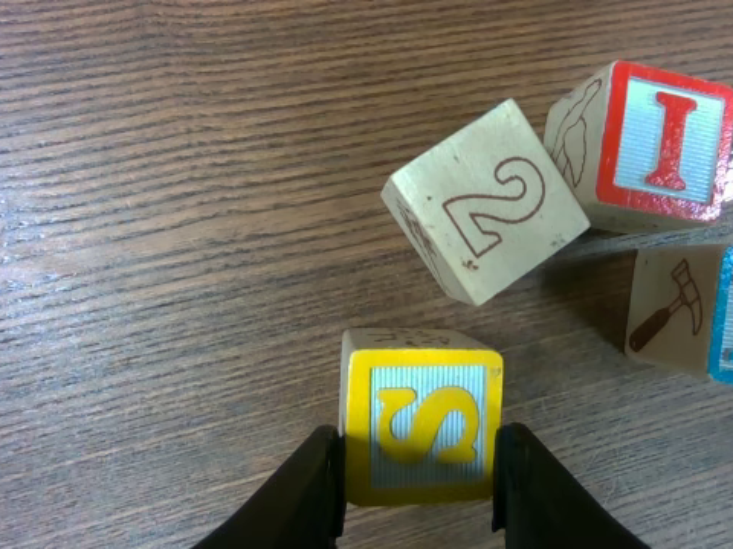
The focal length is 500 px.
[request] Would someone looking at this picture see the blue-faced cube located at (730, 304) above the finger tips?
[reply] Yes.
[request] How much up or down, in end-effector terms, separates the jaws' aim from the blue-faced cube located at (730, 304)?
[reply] Up: 0.021m.
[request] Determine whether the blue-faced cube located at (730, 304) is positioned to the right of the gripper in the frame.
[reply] Yes.
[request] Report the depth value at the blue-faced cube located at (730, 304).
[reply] 0.105m.
